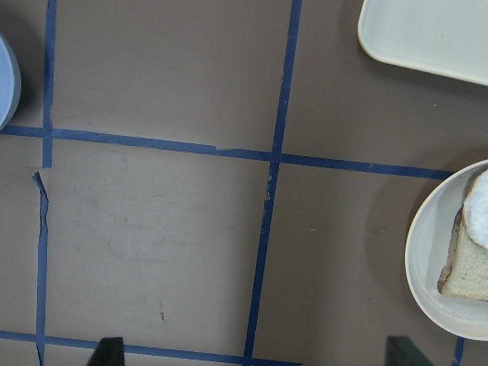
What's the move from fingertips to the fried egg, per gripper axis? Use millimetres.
right: 259, up: 19, forward: 272

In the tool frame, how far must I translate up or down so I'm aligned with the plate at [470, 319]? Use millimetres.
down: 115

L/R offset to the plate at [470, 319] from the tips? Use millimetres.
right: 268

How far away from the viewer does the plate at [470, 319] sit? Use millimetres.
473

